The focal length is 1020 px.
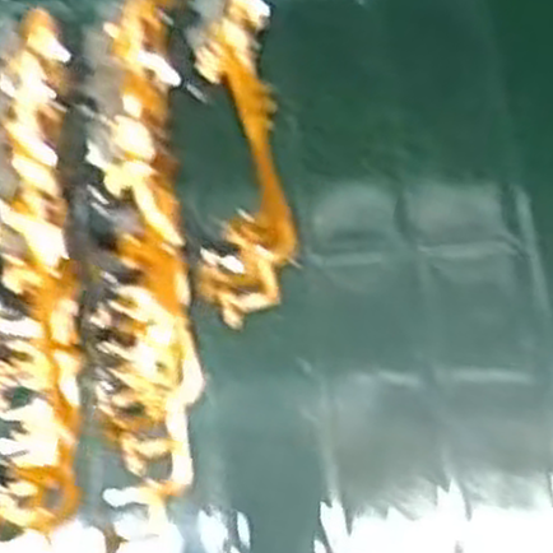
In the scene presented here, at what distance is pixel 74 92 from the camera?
16.19 inches

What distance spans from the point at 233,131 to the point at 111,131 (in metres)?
0.05

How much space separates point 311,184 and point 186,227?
54 millimetres

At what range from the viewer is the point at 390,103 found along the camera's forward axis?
42.6cm

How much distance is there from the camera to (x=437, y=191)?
0.41 metres

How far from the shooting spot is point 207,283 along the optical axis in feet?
1.26

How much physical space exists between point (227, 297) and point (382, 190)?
78mm

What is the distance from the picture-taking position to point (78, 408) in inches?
14.21

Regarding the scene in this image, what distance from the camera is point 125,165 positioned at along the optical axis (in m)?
0.39

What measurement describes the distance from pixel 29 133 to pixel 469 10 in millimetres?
193

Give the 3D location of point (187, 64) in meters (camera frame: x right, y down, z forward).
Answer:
(-0.036, -0.087, 0.423)

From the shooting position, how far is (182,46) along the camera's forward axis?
0.42 m

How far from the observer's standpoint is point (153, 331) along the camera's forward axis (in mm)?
374

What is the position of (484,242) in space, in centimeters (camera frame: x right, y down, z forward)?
(8.1, -1.3, 40.0)

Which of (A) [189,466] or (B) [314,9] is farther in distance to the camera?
(B) [314,9]

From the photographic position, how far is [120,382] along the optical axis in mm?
366

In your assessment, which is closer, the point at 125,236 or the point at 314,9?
the point at 125,236

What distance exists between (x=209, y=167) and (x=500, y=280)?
0.12 meters

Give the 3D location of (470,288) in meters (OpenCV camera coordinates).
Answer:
(0.074, 0.005, 0.392)

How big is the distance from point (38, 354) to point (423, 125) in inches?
7.11
